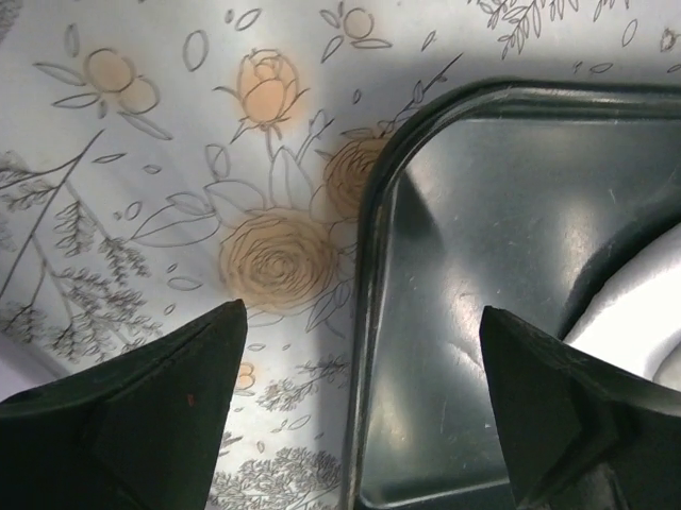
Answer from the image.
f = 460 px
1. Could you work out the distance between the surface at x=284, y=130 and the surface at x=432, y=486? Reply in plain English.
The distance is about 210 mm.
2. I'd like the distance from the camera to the surface at x=284, y=130. Reply in plain English.
It's roughly 132 mm from the lens.
3. Tell me how far it is between the surface at x=497, y=92 and the surface at x=584, y=218. Reply in plain English.
Estimated: 70 mm.
4. Please determine whether the surface at x=584, y=218 is closer to the camera than the surface at x=432, y=486.
Yes
